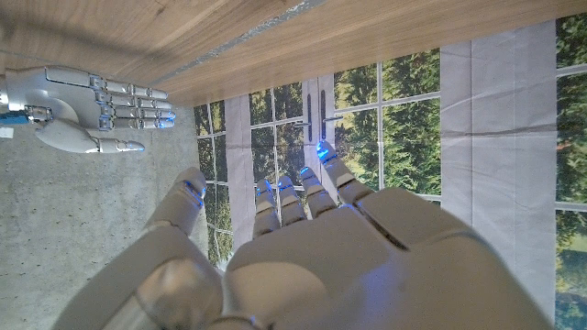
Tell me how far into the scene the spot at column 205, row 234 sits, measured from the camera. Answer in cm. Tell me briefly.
Around 97.5 cm.
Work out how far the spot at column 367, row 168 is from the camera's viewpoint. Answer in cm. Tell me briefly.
About 50.6 cm from the camera.
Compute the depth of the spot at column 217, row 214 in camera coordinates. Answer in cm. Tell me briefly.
It's roughly 90.9 cm from the lens.
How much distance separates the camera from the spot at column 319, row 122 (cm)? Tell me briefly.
Close to 57.3 cm.
